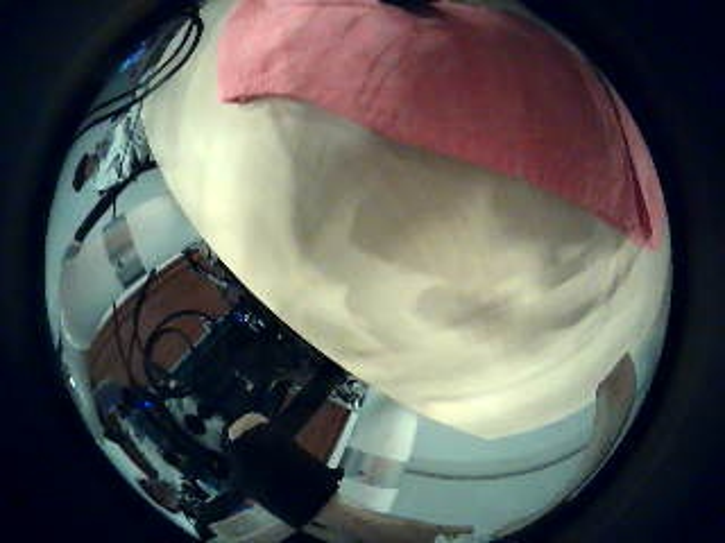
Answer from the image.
3D distance between the point at (347, 354) and the point at (431, 326) ... 8.9 centimetres
range to the point at (345, 313) ... 11.4 centimetres
camera range to the point at (431, 326) ... 9.2 centimetres
closer to camera (the point at (306, 148) vs the point at (347, 354)) ... the point at (306, 148)
the point at (488, 326) z distance from camera ... 7.7 centimetres
camera range to the point at (386, 338) ... 11.3 centimetres
sensor-to-point at (270, 277) distance ... 12.7 centimetres
